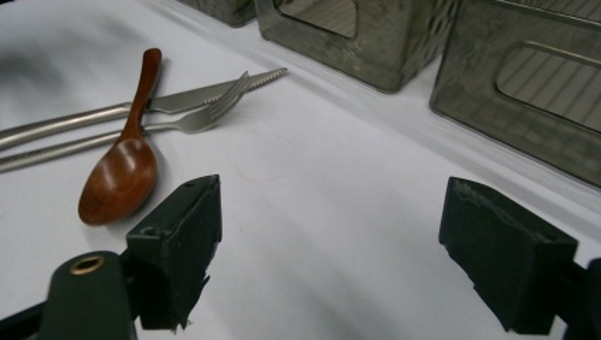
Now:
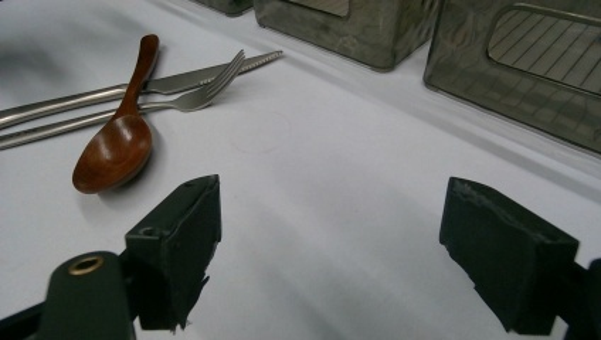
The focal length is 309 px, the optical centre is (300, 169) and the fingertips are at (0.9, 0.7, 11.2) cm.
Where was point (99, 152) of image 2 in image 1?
[104, 179]
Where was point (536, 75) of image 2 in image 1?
[538, 109]
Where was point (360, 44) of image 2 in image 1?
[366, 64]
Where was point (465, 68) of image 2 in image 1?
[471, 93]
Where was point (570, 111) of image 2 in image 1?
[575, 146]
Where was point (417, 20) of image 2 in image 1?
[424, 41]
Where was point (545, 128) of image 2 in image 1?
[551, 161]
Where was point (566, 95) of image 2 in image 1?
[569, 130]
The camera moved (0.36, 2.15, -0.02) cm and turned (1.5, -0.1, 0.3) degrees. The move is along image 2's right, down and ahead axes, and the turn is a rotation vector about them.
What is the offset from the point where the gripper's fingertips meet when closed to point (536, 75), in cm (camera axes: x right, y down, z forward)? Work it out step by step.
Match in image 1: (538, 109)
Lens distortion: small
Without the rotation = (538, 109) rotated by (-1.5, 0.1, -0.3) degrees = (537, 116)
Shift in y = 116 - 75 = 41 px
Pixels from centre = 116 - 169 = -53 px
Depth = (focal length * move down - pixels from centre * move ahead) / shift = (309 * 2.15 - (-53) * (-0.02)) / 41 = (664.35 - 1.06) / 41 = 663.29 / 41 = 16.2 cm
Right of the camera = (x - centre x) * depth / focal length = (536 - 300) * 16.2 / 309 = 12.4 cm
Down from the camera = (y - centre y) * depth / focal length = (75 - 169) * 16.2 / 309 = -4.9 cm
From the fingertips = (right, down, depth) - fingertips = (12.4, -4.9, 16.2) - (0.9, 0.7, 11.2) = (11.5, -5.6, 5.0) cm
Is that point where the fingertips would close? no
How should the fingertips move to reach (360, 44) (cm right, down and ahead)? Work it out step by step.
Match in image 1: (366, 64)
Lens distortion: small
Without the rotation = (366, 64) rotated by (-1.5, 0.1, -0.3) degrees = (365, 73)
Shift in y = 73 - 44 = 29 px
Pixels from centre = 73 - 169 = -96 px
Depth = (focal length * move down - pixels from centre * move ahead) / shift = (309 * 2.15 - (-96) * (-0.02)) / 29 = (664.35 - 1.92) / 29 = 662.43 / 29 = 22.8 cm
Right of the camera = (x - centre x) * depth / focal length = (360 - 300) * 22.8 / 309 = 4.4 cm
Down from the camera = (y - centre y) * depth / focal length = (44 - 169) * 22.8 / 309 = -9.2 cm
From the fingertips = (right, down, depth) - fingertips = (4.4, -9.2, 22.8) - (0.9, 0.7, 11.2) = (3.5, -9.9, 11.6) cm
Is that point where the fingertips would close? no
